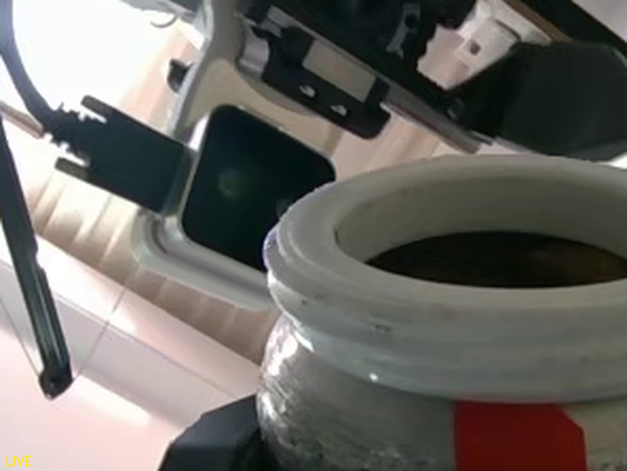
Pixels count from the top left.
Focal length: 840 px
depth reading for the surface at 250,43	221 millimetres
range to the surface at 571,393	62 millimetres
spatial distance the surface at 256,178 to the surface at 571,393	154 millimetres
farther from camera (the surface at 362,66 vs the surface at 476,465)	the surface at 362,66
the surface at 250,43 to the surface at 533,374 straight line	173 millimetres
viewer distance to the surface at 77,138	214 millimetres
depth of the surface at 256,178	210 millimetres
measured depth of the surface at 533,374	61 millimetres
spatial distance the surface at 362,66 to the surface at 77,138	72 millimetres
